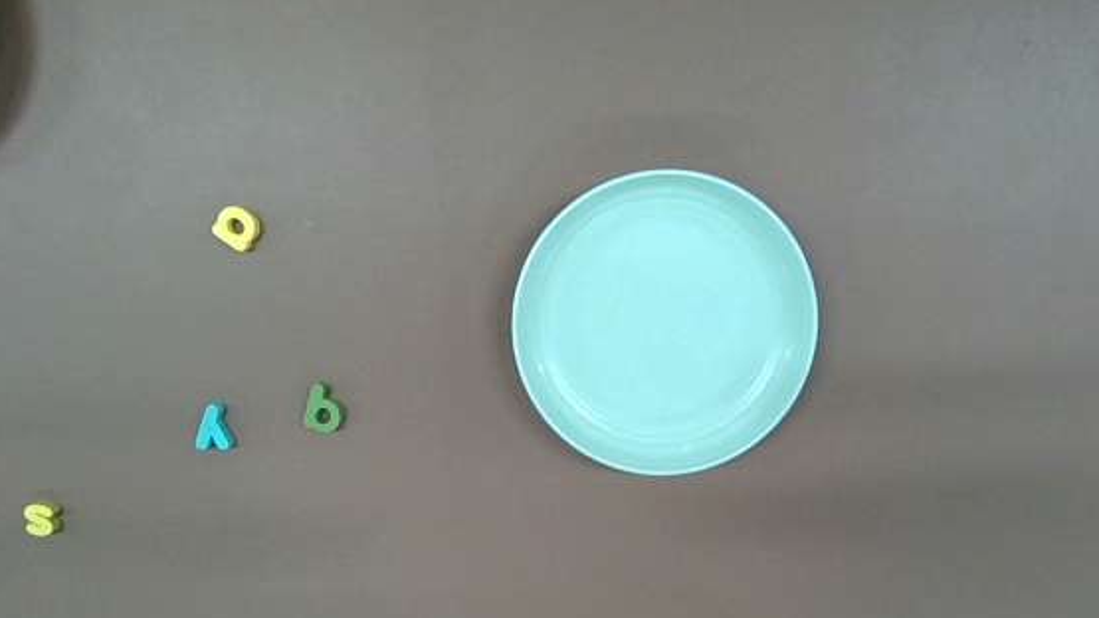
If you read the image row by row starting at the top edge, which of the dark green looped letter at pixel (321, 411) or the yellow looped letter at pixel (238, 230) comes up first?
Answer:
The yellow looped letter.
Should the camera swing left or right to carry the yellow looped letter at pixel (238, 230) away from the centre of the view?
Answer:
Right.
